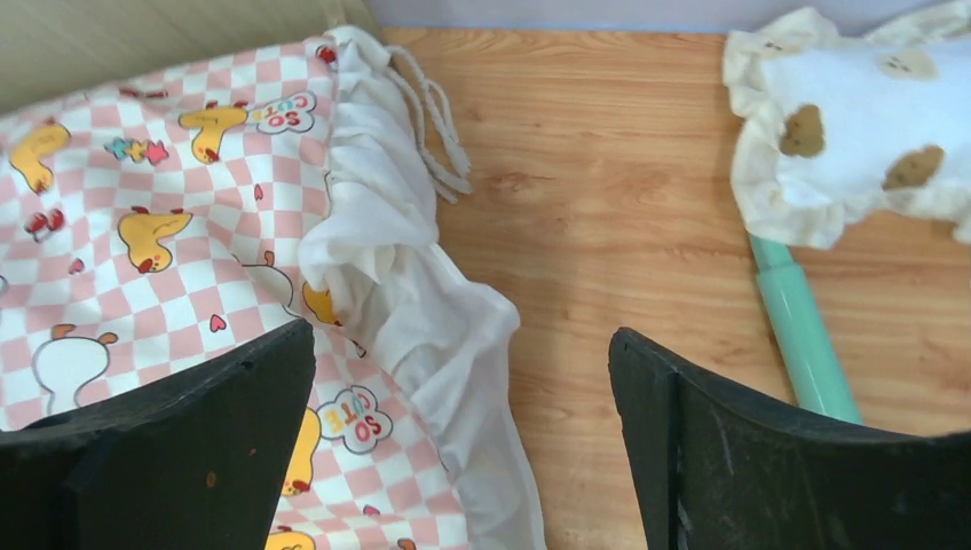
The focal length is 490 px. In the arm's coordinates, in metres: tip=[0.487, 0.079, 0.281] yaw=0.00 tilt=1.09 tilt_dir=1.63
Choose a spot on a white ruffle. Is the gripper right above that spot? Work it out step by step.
White ruffle: at (433, 323)
Going straight down, the gripper lands at: (510, 355)
Gap right in the image ~ -0.040 m
Gap up in the image ~ 0.017 m
Image right, in the arm's axes = (cos(yaw), sin(yaw)) = (cos(0.00), sin(0.00)) = (1.000, 0.000)
Image up, in the arm's axes = (-sin(yaw), cos(yaw)) = (0.000, 1.000)
Move = gap right * image right + gap up * image up = -0.040 * (1.000, 0.000) + 0.017 * (0.000, 1.000) = (-0.040, 0.017) m
Target = tip + move = (0.487, 0.079) + (-0.040, 0.017) = (0.447, 0.096) m
Length of the move = sqrt((-0.040)**2 + 0.017**2) = 0.043 m
Lined up (within 0.02 m)? 0.043 >= 0.02, so no
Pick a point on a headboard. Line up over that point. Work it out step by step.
Headboard: at (76, 45)
Going straight down, the gripper lands at: (510, 355)
Gap right in the image ~ -0.273 m
Gap up in the image ~ 0.200 m
Image right, in the arm's axes = (cos(yaw), sin(yaw)) = (cos(0.00), sin(0.00)) = (1.000, 0.000)
Image up, in the arm's axes = (-sin(yaw), cos(yaw)) = (0.000, 1.000)
Move = gap right * image right + gap up * image up = -0.273 * (1.000, 0.000) + 0.200 * (0.000, 1.000) = (-0.273, 0.200) m
Target = tip + move = (0.487, 0.079) + (-0.273, 0.200) = (0.214, 0.279) m
Length of the move = sqrt((-0.273)**2 + 0.200**2) = 0.338 m
Lined up to begin with (within 0.02 m)? 0.338 >= 0.02, so no
